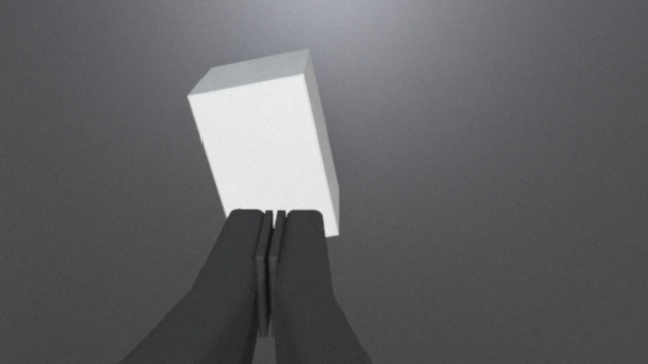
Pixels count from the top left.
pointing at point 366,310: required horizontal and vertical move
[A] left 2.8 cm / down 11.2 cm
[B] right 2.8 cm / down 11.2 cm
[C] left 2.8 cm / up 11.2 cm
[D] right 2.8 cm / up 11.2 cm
B
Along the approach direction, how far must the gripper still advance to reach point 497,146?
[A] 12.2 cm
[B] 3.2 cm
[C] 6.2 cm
A
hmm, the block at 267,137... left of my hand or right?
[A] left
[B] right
A
